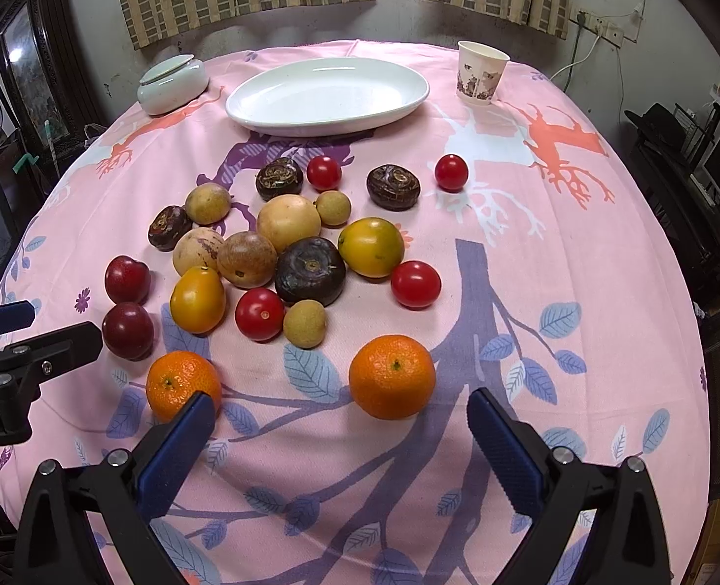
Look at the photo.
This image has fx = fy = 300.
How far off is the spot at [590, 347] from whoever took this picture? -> Close to 17.3 centimetres.
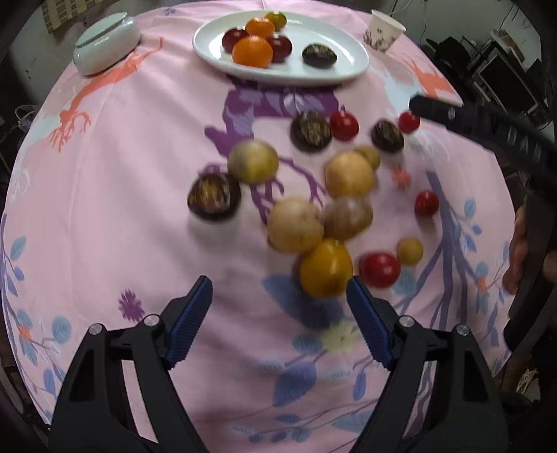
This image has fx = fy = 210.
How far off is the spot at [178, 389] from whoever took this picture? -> Close to 12.1 centimetres.
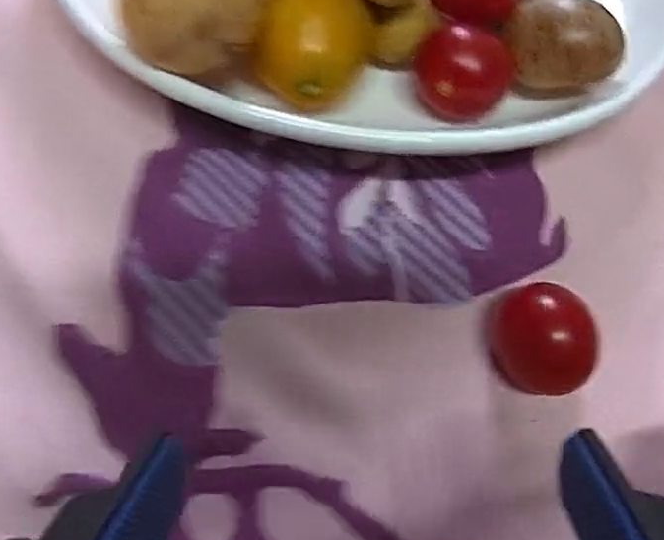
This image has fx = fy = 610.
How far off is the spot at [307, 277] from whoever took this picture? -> Close to 17.3 centimetres.
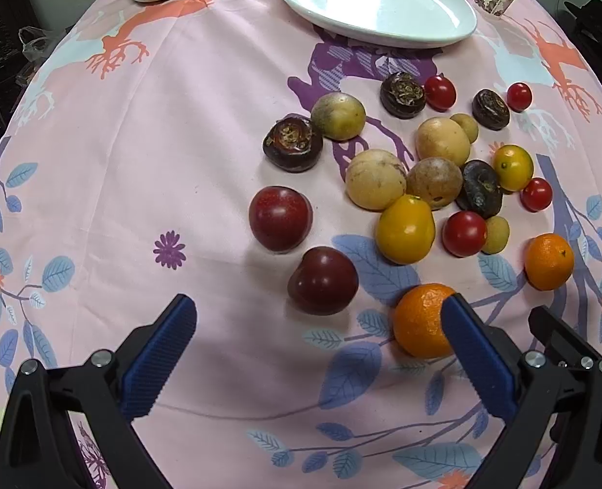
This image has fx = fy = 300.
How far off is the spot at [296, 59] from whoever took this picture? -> Close to 24.6 centimetres.
